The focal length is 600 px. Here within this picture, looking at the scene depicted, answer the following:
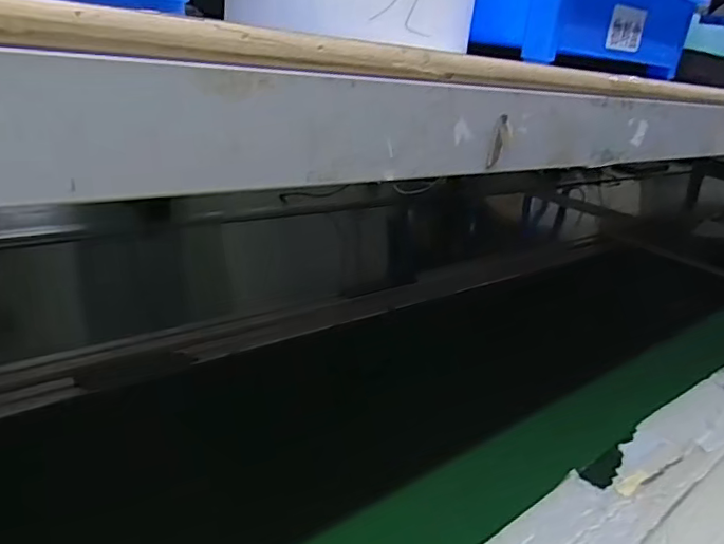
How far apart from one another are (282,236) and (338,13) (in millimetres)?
2438

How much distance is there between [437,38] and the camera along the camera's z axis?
0.36 meters

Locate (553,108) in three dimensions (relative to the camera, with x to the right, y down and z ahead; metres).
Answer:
(0.122, -0.104, 0.377)

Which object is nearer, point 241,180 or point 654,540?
point 241,180

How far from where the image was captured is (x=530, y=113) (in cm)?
36.2

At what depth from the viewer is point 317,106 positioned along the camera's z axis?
26.1 centimetres

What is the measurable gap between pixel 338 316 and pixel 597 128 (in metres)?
0.60

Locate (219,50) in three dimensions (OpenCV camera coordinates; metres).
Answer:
(-0.053, -0.083, 0.226)

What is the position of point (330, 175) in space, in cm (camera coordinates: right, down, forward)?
(-1.5, -4.5, 28.0)

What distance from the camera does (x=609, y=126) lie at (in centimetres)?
43.0

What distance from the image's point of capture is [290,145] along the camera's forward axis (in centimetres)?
26.1

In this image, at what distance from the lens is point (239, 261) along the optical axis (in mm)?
2706

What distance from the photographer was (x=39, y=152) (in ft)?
0.66

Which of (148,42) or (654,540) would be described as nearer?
(148,42)

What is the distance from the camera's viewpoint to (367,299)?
1003 mm

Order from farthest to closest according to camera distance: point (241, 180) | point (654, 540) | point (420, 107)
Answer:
point (654, 540) > point (420, 107) > point (241, 180)

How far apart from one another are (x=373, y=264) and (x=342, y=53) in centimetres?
165.5

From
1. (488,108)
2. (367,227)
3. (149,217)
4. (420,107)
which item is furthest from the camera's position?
(367,227)

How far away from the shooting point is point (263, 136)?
9.90 inches

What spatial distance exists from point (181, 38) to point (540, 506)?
534 millimetres

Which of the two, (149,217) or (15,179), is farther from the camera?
(149,217)

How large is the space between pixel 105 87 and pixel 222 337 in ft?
2.18

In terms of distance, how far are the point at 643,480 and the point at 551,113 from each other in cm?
46.5
